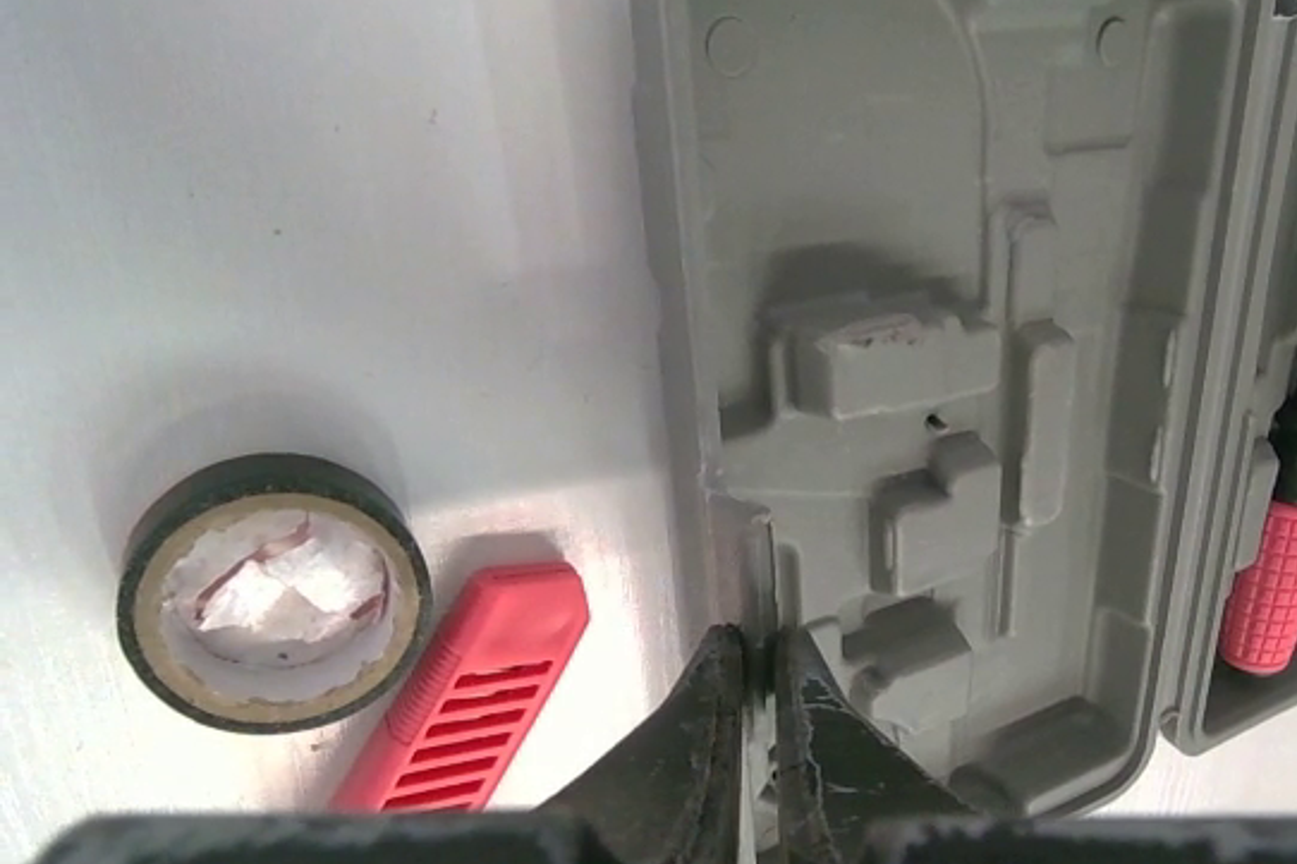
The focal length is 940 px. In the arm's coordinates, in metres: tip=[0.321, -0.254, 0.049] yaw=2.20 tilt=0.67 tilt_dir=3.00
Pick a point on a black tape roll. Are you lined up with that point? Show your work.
Black tape roll: pixel (273, 597)
Where the gripper would land, going straight down: (733, 629)
Gap right in the image ≈ -0.066 m
Gap up in the image ≈ 0.011 m
Image right, in the arm's axes = (cos(yaw), sin(yaw)) = (cos(2.20), sin(2.20)) = (-0.589, 0.808)
Image up, in the arm's axes = (-sin(yaw), cos(yaw)) = (-0.808, -0.589)
Move = gap right × image right + gap up × image up = -0.066 × (-0.589, 0.808) + 0.011 × (-0.808, -0.589) = (0.030, -0.060) m
New position = tip + move = (0.321, -0.254) + (0.030, -0.060) = (0.351, -0.314) m
Length of the move = √(0.030² + (-0.060)²) = 0.067 m
Lined up (within 0.02 m)? 0.067 ≥ 0.02, so no
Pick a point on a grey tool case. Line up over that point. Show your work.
Grey tool case: pixel (996, 223)
Where the gripper would land, going straight down: (733, 629)
Gap right in the image ≈ 0.066 m
Gap up in the image ≈ 0.061 m
Image right, in the arm's axes = (cos(yaw), sin(yaw)) = (cos(2.20), sin(2.20)) = (-0.589, 0.808)
Image up, in the arm's axes = (-sin(yaw), cos(yaw)) = (-0.808, -0.589)
Move = gap right × image right + gap up × image up = 0.066 × (-0.589, 0.808) + 0.061 × (-0.808, -0.589) = (-0.088, 0.017) m
New position = tip + move = (0.321, -0.254) + (-0.088, 0.017) = (0.233, -0.237) m
Length of the move = √((-0.088)² + 0.017²) = 0.090 m
Lined up already (within 0.02 m)? 0.090 ≥ 0.02, so no
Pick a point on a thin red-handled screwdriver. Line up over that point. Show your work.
Thin red-handled screwdriver: pixel (1269, 609)
Where the gripper would land, going straight down: (733, 629)
Gap right in the image ≈ 0.167 m
Gap up in the image ≈ -0.045 m (as if seen from straight overhead; perspective puts the point's pixel above the landing spot)
Image right, in the arm's axes = (cos(yaw), sin(yaw)) = (cos(2.20), sin(2.20)) = (-0.589, 0.808)
Image up, in the arm's axes = (-sin(yaw), cos(yaw)) = (-0.808, -0.589)
Move = gap right × image right + gap up × image up = 0.167 × (-0.589, 0.808) + (-0.045) × (-0.808, -0.589) = (-0.062, 0.161) m
New position = tip + move = (0.321, -0.254) + (-0.062, 0.161) = (0.259, -0.093) m
Length of the move = √((-0.062)² + 0.161²) = 0.173 m
Lined up already (within 0.02 m)? 0.173 ≥ 0.02, so no
